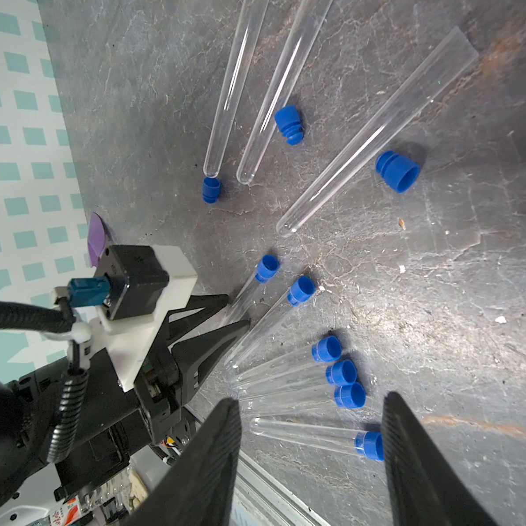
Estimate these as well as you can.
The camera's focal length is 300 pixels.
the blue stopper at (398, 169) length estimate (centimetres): 2.3
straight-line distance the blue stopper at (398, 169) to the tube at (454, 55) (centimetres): 5.2
